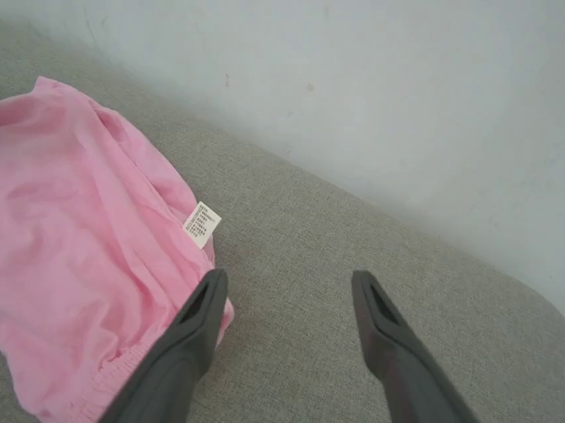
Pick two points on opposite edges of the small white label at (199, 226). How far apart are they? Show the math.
Physical span ≈ 2.6 cm
Edge pixels: (192, 237), (211, 210)
Span in the image = √((211 − 192)² + (237 − 210)²) = 33 px
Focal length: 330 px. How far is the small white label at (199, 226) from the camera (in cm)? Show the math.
Depth = focal length × physical span ÷ span in the image = 330 × 2.6 ÷ 33 = 26.0 cm
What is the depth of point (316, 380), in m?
0.242
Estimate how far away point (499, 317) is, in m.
0.352
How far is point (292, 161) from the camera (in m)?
0.551
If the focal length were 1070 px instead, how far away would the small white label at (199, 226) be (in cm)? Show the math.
Depth = focal length × physical span ÷ span in the image = 1070 × 2.6 ÷ 33 = 84.3 cm
